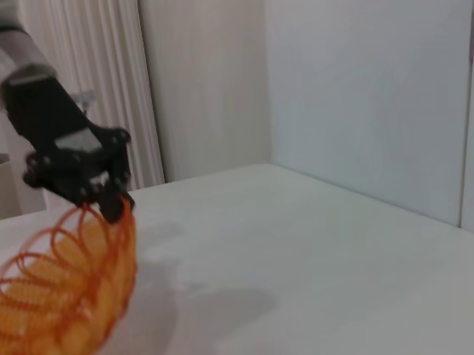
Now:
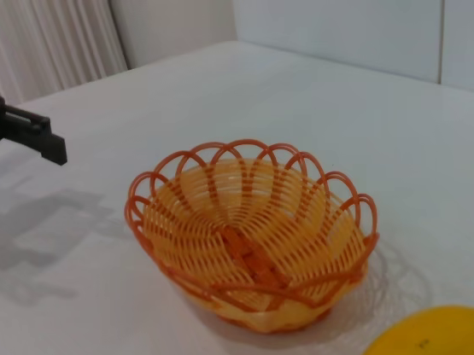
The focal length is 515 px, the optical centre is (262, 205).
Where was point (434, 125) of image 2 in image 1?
[454, 268]
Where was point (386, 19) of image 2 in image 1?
[411, 164]
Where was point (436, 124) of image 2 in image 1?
[456, 267]
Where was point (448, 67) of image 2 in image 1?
[468, 214]
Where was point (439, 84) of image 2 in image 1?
[458, 227]
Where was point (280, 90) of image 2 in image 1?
[310, 217]
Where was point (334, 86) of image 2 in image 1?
[360, 218]
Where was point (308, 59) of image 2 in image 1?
[337, 189]
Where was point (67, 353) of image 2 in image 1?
out of view
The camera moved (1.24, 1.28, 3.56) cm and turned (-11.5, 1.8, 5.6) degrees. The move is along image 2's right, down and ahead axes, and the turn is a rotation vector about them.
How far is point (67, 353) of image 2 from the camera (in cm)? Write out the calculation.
Same point in image 1: out of view, so can't triangulate
Depth: about 26.9 cm
